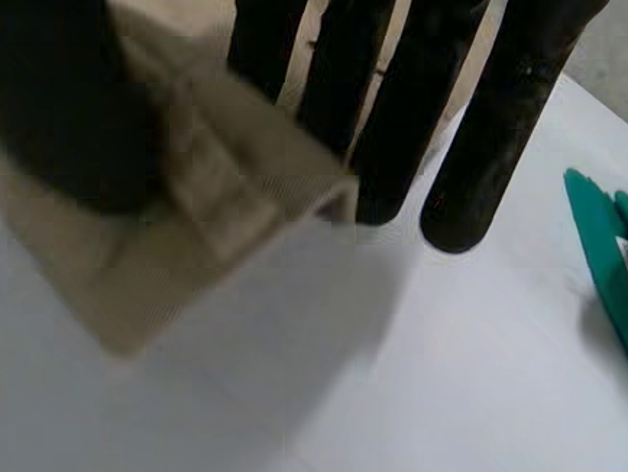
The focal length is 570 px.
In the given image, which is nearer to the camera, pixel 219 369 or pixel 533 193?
pixel 219 369

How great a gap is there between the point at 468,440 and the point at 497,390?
0.085 ft

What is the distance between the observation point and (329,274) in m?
0.17

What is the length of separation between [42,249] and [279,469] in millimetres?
68

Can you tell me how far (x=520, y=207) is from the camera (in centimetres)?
27.0

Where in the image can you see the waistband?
[214, 187]

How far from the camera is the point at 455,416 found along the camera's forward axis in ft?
0.51

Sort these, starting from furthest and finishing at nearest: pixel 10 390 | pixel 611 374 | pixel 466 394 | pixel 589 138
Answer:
pixel 589 138
pixel 611 374
pixel 466 394
pixel 10 390

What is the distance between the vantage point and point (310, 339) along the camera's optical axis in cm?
14.5

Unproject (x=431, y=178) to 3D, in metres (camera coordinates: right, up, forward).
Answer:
(0.049, 0.024, 0.240)

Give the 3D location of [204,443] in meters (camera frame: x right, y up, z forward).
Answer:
(-0.022, -0.041, 0.112)

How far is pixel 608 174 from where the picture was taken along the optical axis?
1.286ft

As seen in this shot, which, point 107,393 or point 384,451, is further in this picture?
point 384,451

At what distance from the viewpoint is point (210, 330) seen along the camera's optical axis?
13.0 cm

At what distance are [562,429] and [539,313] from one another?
5.0 centimetres

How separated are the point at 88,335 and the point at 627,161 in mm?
450

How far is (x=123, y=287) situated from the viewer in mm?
120

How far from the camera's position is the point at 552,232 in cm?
27.0
